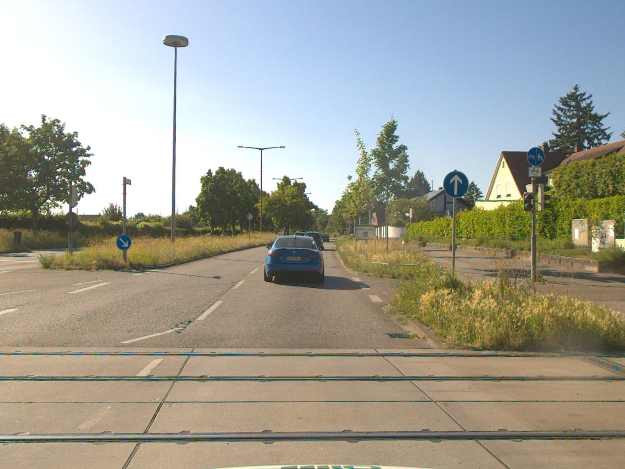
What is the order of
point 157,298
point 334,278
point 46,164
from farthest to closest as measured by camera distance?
point 46,164, point 334,278, point 157,298

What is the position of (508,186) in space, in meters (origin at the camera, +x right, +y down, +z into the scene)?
(17.57, -4.07, 56.89)

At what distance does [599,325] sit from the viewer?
952cm

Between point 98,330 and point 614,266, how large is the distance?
18.7 metres

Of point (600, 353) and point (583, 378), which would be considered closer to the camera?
point (583, 378)

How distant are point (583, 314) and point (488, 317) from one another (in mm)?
1354

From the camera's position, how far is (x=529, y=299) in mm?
11890

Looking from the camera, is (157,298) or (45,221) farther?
(45,221)

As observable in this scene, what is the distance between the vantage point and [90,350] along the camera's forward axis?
8.57 m

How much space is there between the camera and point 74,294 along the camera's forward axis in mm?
15369

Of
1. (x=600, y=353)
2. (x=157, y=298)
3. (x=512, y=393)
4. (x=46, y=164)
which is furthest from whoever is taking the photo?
(x=46, y=164)

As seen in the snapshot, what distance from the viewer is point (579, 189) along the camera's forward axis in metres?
30.7

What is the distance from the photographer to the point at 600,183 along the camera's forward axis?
29152 mm

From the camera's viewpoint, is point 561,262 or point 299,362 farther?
point 561,262

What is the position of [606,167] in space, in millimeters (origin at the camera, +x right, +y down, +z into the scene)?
(13046, -2854, 28327)

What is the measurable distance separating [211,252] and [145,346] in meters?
29.7

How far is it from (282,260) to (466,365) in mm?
11135

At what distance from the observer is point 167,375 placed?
7014 mm

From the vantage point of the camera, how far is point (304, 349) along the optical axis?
879 centimetres

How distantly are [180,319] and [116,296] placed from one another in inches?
167

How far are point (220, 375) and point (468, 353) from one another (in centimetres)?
363

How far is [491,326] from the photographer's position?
9.53 m

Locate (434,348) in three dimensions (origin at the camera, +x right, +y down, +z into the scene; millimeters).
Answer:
(1750, 1562, 9089)
